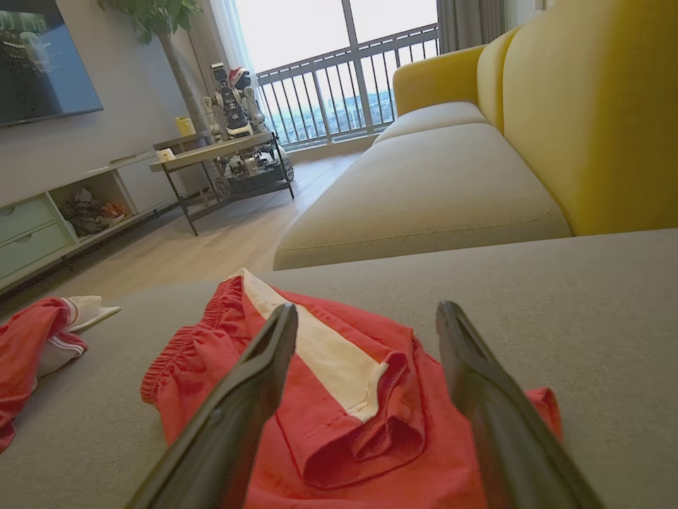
**does the camera sit more than 2 metres from the spot at pixel 330,193
True or false?**
False

**What is the distance between the camera and the spot at pixel 131,383? Use m. Round it. Number only.**
0.33

**what depth is the spot at pixel 519,440 at
Use m. Round it. Number only.**
0.06

**depth check: the spot at pixel 50,199 beyond the spot at pixel 242,120? True or false?**
False

**Determine whether the spot at pixel 362,442 is positioned farther from the camera than the spot at pixel 314,356. True or false?**
False

**Let me check the distance from the spot at pixel 330,193 to the spot at pixel 50,199. Use m. Round it. Number only.**
1.83

